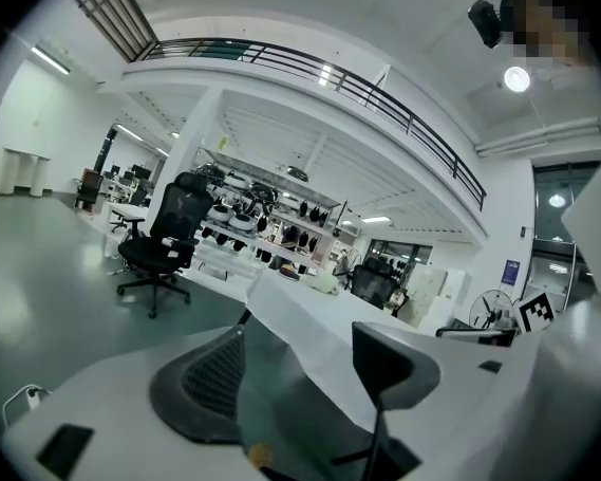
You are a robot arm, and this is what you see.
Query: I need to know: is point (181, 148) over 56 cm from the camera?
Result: Yes.
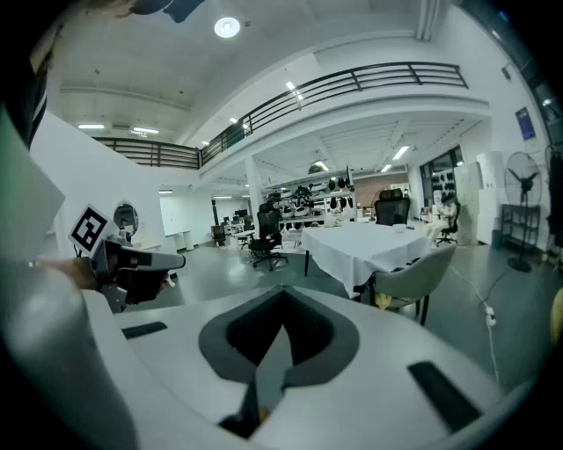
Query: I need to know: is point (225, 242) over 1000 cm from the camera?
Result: No.
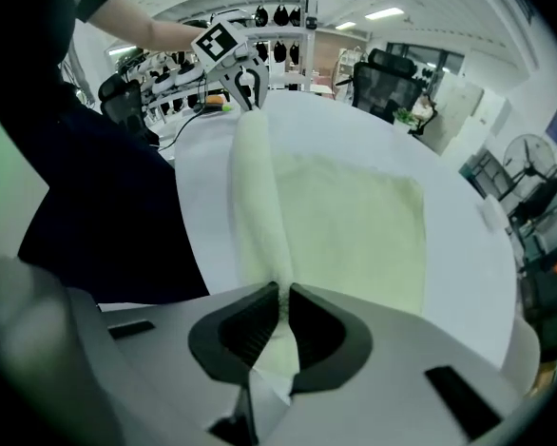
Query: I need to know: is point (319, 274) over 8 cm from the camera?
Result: Yes.
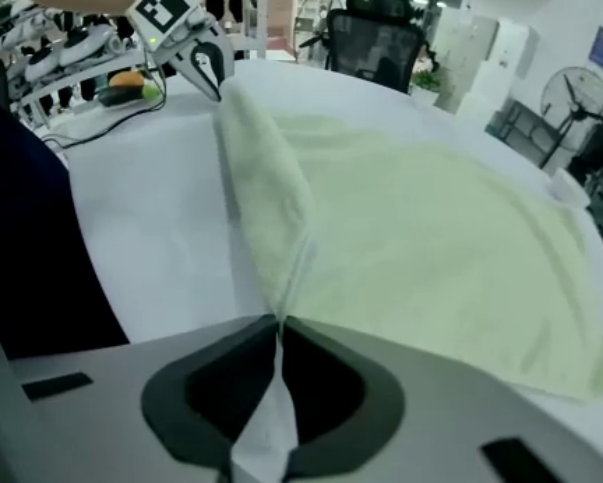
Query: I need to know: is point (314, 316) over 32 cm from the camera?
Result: No.
